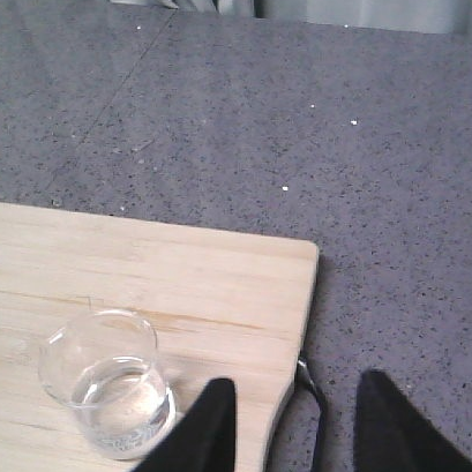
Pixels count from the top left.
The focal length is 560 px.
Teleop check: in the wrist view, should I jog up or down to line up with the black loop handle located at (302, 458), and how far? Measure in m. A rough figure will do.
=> 0.12 down
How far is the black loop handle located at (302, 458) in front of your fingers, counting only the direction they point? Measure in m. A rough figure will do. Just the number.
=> 0.14
